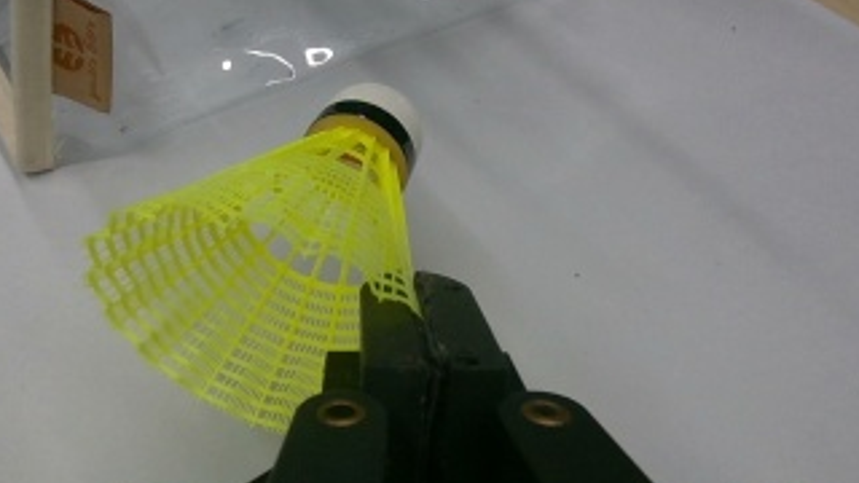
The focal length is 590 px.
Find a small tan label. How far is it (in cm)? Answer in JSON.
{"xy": [84, 22], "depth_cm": 15.8}
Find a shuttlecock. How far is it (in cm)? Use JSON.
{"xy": [234, 264], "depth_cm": 11.3}
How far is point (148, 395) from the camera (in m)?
0.15
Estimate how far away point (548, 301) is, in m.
0.17
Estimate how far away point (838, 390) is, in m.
0.16
